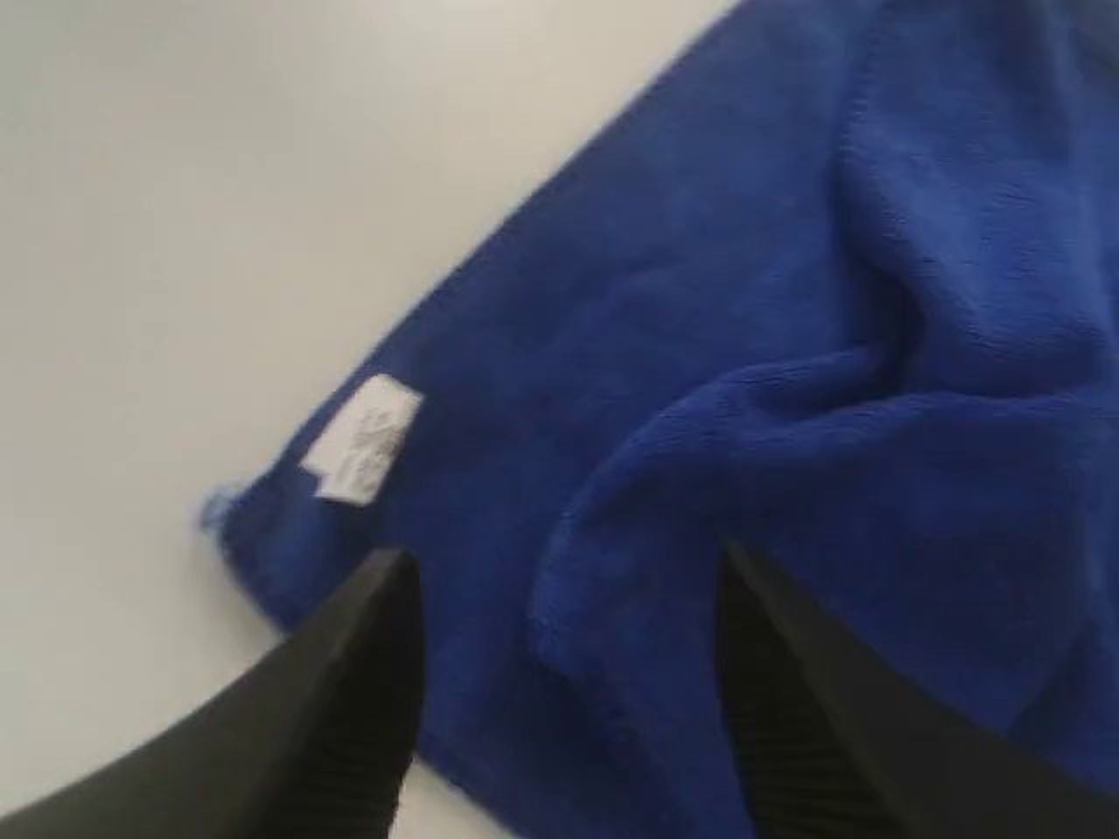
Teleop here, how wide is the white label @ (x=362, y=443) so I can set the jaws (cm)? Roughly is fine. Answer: about 2 cm
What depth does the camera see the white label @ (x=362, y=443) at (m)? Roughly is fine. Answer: about 0.20 m
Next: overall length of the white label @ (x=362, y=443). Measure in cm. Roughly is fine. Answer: about 3 cm
